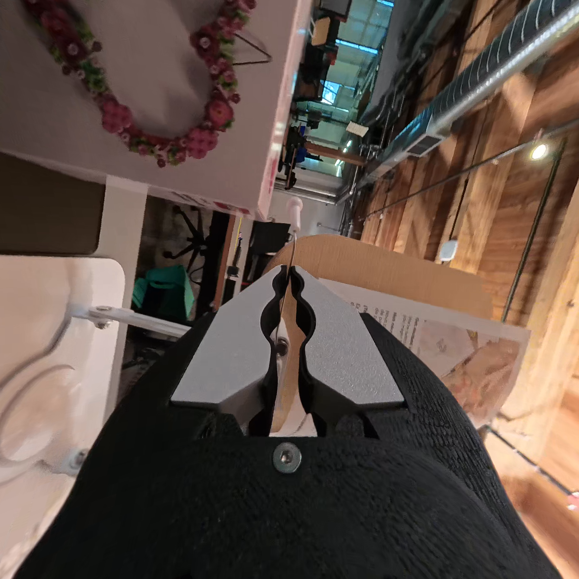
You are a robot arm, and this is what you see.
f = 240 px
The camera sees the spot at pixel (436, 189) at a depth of 4.13 metres.
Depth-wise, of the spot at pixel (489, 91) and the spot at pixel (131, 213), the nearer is the spot at pixel (131, 213).
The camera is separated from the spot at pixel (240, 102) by 0.12 metres.
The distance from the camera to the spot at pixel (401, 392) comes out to 0.07 metres.
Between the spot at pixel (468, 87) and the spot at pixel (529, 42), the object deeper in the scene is the spot at pixel (468, 87).
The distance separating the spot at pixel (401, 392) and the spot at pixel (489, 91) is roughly 3.96 metres.
